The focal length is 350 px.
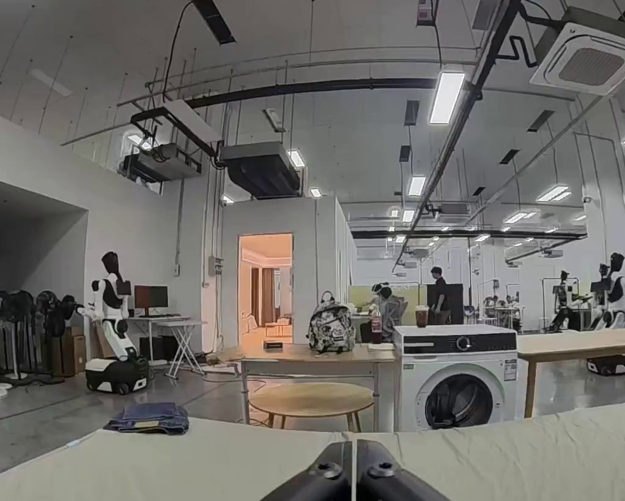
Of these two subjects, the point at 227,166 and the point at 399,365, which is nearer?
the point at 399,365

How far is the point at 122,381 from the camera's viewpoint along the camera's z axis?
3.219 metres

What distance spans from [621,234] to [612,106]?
288.4cm

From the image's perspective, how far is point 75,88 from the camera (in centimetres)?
583.5

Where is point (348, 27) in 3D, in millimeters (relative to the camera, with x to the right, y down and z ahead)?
(483, -3616, 4920)

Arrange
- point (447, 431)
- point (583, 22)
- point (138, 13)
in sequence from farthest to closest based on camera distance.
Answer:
1. point (138, 13)
2. point (583, 22)
3. point (447, 431)

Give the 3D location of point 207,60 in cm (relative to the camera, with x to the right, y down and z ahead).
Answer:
(-198.7, -352.0, 573.2)

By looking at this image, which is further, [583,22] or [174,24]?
[174,24]

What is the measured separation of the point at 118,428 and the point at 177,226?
19.778 ft

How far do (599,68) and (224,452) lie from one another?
424.0 centimetres

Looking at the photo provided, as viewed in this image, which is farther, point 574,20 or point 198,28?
point 198,28

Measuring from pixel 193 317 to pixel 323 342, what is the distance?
488.0cm

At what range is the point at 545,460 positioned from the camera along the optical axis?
646 mm

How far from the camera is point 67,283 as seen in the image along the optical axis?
4460mm

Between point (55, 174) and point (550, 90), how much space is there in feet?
28.698

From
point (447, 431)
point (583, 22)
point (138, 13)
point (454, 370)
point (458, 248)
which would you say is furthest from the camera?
point (458, 248)

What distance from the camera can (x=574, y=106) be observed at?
5741mm

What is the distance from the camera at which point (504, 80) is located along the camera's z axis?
570.9 centimetres

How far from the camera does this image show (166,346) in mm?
5363

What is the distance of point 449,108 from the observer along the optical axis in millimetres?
4007

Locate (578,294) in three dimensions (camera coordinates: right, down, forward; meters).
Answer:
(5.228, 0.737, 5.489)

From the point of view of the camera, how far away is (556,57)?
98.68 inches

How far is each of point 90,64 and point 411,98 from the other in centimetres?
647.8
